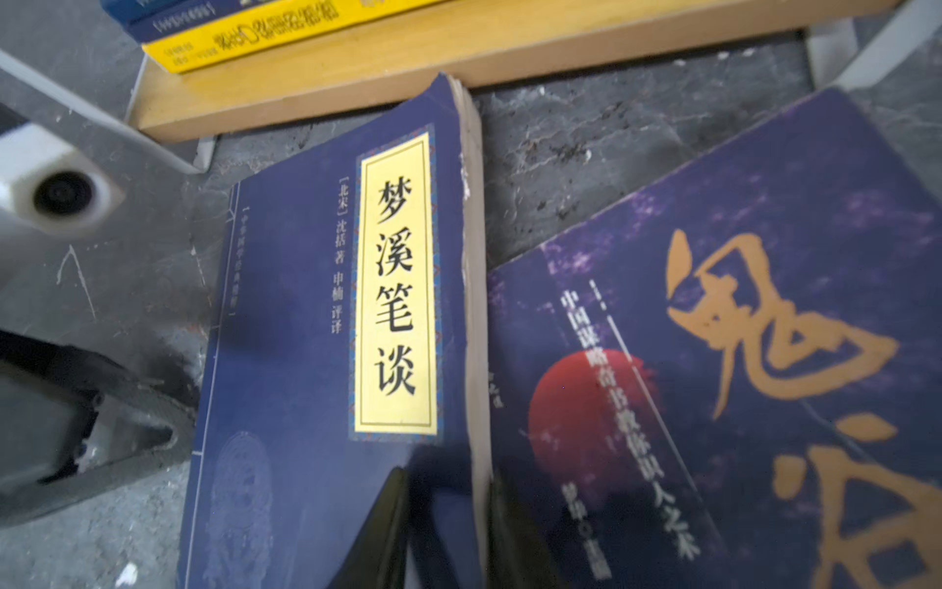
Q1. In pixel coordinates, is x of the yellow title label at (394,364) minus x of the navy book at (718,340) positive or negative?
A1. negative

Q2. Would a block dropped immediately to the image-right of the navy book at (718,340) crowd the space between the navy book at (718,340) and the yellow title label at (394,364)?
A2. no

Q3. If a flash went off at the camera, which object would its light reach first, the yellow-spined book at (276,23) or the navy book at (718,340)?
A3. the navy book

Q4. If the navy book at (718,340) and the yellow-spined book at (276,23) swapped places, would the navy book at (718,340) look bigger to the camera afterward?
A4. no

